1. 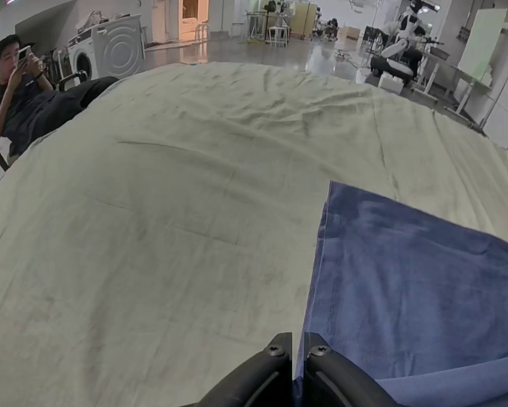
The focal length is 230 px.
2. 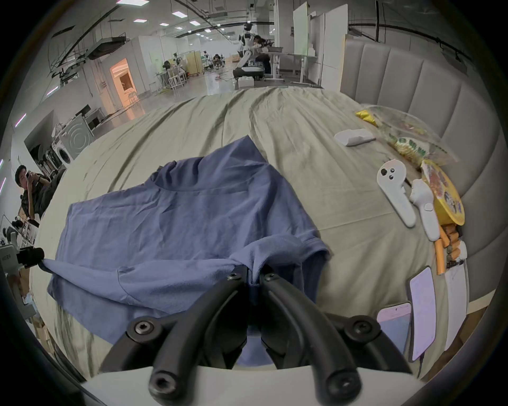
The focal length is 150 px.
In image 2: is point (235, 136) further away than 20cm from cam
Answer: Yes
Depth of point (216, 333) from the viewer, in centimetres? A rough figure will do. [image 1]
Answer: 16cm
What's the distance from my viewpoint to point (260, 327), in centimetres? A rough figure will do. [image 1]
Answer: 16cm
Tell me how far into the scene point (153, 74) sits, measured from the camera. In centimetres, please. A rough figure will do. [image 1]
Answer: 75cm
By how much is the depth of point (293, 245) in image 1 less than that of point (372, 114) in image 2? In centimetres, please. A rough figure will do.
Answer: 8cm
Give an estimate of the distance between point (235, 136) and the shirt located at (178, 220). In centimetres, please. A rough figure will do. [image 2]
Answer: 18cm
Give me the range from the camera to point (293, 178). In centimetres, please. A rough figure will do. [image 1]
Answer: 29cm
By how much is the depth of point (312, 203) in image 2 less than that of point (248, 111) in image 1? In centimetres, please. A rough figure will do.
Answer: 24cm
